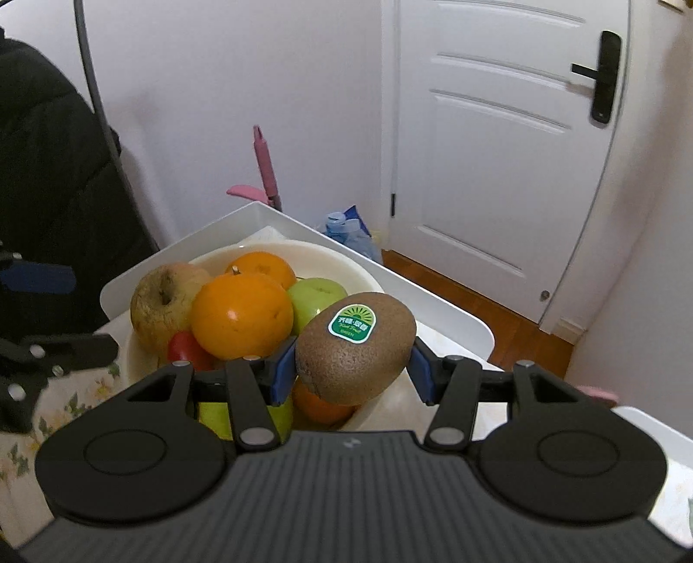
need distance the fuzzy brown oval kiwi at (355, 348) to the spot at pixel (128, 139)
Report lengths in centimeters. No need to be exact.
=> 71 cm
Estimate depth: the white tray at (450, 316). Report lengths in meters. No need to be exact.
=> 0.22 m
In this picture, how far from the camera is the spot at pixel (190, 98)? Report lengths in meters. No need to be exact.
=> 0.61 m
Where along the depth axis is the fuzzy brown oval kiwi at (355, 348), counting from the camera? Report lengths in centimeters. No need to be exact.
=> 12 cm
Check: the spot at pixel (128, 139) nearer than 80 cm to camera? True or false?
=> true
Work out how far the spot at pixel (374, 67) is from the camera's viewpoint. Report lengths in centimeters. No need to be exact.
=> 100 cm
